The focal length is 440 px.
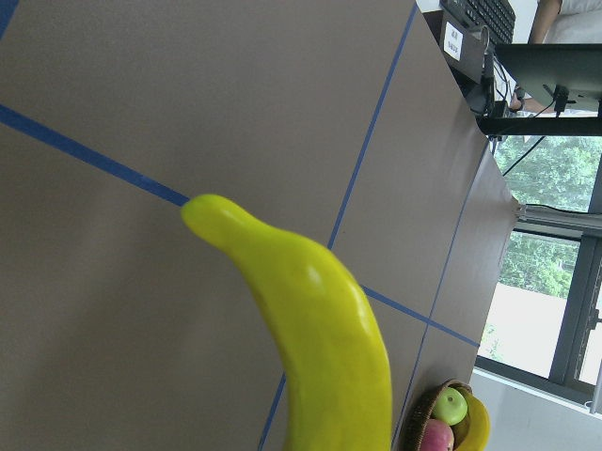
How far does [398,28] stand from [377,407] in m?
0.559

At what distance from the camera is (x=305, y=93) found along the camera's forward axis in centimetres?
46.6

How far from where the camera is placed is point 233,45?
0.385 meters

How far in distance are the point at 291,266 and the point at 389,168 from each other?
0.515m

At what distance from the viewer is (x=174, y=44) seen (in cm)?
34.2

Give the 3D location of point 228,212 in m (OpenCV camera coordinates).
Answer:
(-0.025, -0.005, 0.148)

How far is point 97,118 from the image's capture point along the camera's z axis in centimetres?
30.7

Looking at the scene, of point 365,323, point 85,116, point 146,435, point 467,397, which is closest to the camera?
point 365,323

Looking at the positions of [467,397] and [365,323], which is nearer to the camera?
[365,323]

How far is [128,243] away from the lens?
0.341m

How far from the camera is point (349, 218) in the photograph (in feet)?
1.879

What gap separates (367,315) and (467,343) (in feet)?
3.347

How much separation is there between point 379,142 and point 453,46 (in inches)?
14.29

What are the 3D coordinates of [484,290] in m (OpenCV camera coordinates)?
(0.461, 0.159, 1.094)

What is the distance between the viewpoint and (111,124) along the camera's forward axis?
316 millimetres

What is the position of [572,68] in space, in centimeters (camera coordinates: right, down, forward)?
(49.7, -29.2, 79.6)

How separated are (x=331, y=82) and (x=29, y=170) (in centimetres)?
32.8

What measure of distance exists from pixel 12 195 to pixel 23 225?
21mm

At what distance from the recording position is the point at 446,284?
2.893 ft

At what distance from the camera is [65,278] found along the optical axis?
0.309 metres

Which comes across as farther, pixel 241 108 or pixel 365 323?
pixel 241 108

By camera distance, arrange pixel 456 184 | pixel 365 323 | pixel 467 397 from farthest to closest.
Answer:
pixel 467 397 > pixel 456 184 > pixel 365 323

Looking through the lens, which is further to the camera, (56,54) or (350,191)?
(350,191)
